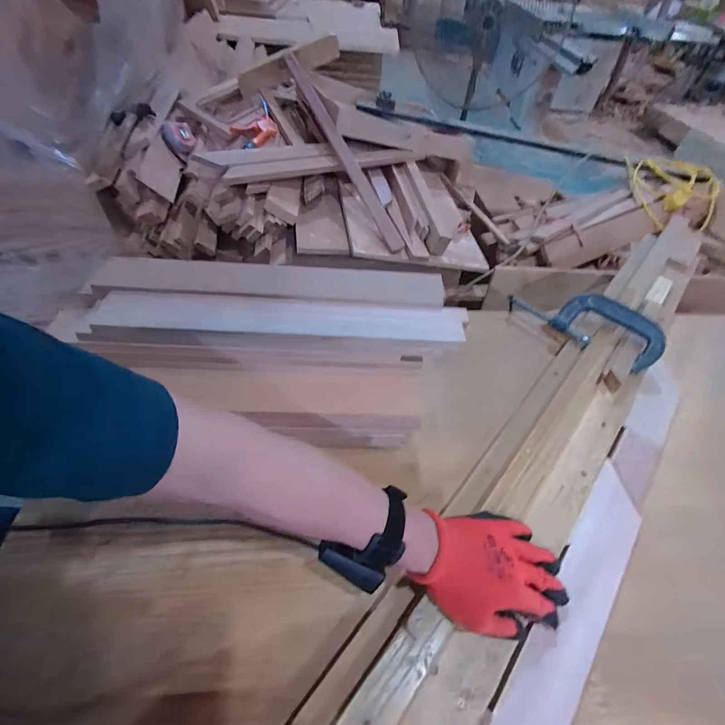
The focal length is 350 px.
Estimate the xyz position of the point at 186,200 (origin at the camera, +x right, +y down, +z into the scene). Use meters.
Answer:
(-0.453, -0.418, 0.910)

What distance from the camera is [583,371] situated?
58.5cm

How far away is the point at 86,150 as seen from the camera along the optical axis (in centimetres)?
75.0

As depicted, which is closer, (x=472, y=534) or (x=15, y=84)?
(x=472, y=534)

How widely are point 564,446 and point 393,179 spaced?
3.024ft

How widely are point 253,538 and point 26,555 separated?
0.26 metres

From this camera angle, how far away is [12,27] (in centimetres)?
60.2

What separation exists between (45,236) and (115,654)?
978 millimetres

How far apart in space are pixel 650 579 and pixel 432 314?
1.374ft

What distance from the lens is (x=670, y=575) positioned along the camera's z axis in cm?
43.5

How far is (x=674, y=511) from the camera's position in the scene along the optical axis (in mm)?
484

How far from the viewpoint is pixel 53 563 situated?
1.340 ft

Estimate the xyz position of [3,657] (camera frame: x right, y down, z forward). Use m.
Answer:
(-0.357, 0.293, 0.351)

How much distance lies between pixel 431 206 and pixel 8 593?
1.34m

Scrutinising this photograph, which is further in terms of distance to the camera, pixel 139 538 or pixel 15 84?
pixel 15 84

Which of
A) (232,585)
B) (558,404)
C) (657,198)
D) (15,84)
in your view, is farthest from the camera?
(657,198)

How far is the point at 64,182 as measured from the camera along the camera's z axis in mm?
808

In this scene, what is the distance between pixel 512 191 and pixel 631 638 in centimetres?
149.5

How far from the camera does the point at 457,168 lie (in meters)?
1.32

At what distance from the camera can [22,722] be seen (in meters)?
0.32

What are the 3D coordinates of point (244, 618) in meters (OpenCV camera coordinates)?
(-0.128, 0.278, 0.384)

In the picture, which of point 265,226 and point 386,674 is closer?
point 386,674

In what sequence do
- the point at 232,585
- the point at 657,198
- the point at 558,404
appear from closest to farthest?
the point at 232,585
the point at 558,404
the point at 657,198
